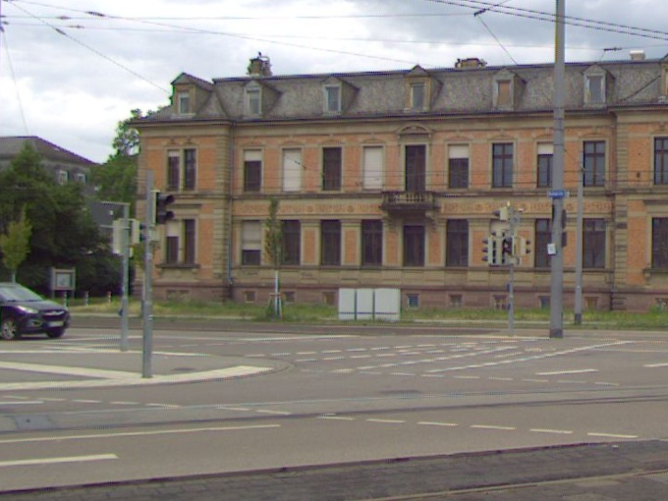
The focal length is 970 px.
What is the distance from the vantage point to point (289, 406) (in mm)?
12215

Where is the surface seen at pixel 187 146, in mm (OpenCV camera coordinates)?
(-8555, -6003, 61609)

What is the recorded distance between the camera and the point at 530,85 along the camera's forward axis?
54.2 m

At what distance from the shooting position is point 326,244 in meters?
58.1

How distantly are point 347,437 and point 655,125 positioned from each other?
1722 inches

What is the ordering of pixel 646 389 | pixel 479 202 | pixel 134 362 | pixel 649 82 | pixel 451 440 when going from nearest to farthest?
pixel 451 440 → pixel 646 389 → pixel 134 362 → pixel 649 82 → pixel 479 202

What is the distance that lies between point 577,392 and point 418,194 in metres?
41.3

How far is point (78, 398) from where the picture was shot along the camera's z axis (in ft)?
44.1

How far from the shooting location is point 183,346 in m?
24.6

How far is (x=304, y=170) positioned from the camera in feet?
192

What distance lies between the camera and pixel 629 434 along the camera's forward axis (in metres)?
9.13

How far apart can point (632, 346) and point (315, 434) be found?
46.7 ft

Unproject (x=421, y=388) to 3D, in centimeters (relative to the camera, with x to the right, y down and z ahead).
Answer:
(128, 192, 1401)

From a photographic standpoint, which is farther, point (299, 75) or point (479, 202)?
point (299, 75)

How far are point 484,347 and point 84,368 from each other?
9159mm

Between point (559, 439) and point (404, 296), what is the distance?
47.0m

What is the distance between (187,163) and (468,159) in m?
17.6

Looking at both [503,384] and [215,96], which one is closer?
[503,384]

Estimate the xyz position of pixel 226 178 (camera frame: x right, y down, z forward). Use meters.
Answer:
(-6.19, -4.13, 60.70)

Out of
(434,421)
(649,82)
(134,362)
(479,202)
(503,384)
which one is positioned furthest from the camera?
(479,202)

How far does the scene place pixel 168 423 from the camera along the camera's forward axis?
1069 cm

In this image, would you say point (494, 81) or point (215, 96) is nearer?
point (494, 81)

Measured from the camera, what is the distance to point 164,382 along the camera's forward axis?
623 inches
